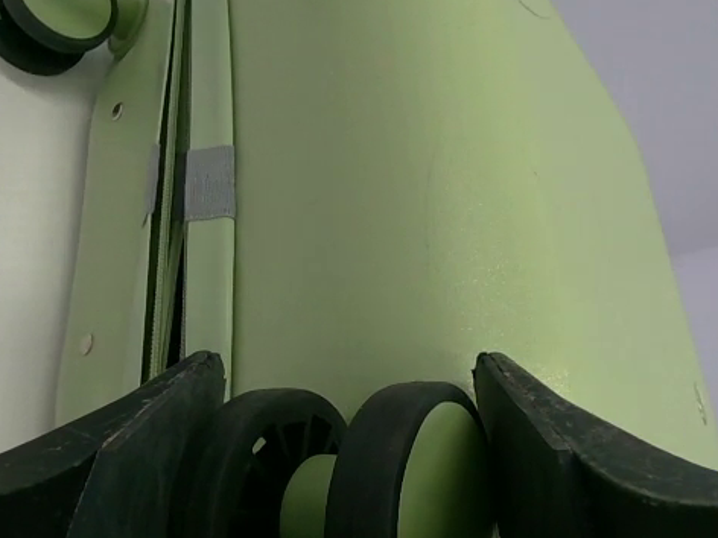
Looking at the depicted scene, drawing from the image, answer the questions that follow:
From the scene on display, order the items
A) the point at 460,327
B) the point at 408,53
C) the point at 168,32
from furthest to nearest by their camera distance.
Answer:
the point at 168,32, the point at 408,53, the point at 460,327

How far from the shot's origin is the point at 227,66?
0.236m

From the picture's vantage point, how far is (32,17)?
0.303 m

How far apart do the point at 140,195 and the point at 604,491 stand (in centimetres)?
23.8

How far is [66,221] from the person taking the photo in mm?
321

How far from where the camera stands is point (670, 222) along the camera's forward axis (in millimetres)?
912

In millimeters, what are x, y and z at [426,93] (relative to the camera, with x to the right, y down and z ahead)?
(24, -61, 209)

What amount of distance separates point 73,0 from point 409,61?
0.205 meters

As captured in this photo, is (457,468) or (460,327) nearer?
(457,468)

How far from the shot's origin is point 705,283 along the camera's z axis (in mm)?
927

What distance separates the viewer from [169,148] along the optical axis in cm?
24.1

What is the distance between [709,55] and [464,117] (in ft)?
1.931

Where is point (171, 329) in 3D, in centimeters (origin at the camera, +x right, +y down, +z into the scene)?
(-6.6, 2.1, 21.1)

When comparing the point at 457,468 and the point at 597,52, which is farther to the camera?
the point at 597,52

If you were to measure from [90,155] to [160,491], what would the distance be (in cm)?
27.4

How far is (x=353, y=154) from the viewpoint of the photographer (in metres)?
0.200

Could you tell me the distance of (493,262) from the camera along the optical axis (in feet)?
0.633

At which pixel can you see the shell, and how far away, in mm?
[385,196], 192 mm

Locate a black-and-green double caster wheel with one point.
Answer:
[400, 517]
